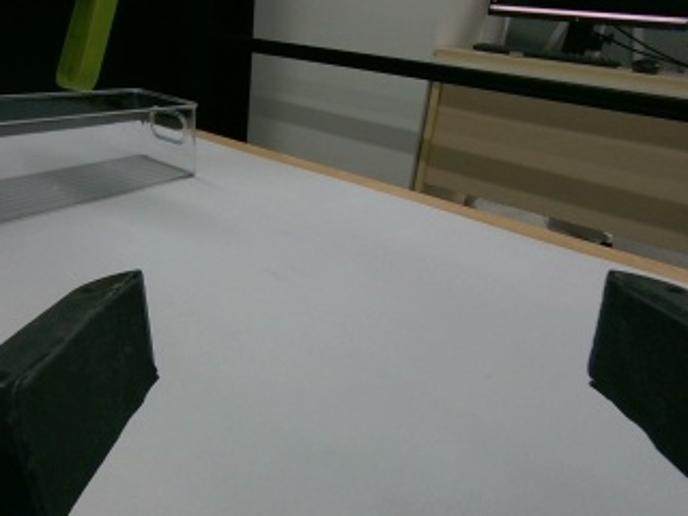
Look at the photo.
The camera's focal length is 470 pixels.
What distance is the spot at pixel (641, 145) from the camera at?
124.6 cm
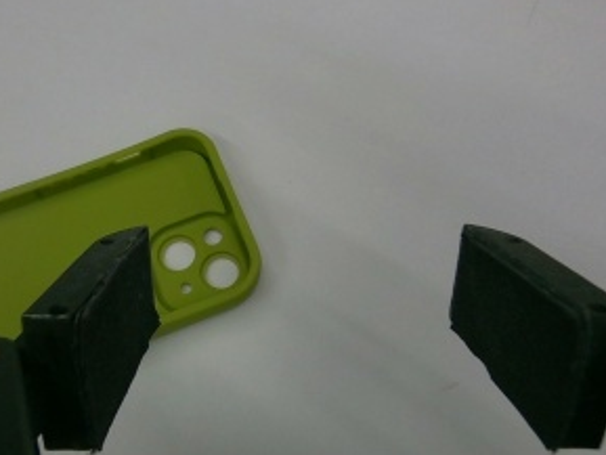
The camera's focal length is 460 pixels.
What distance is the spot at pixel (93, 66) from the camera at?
21.6 cm
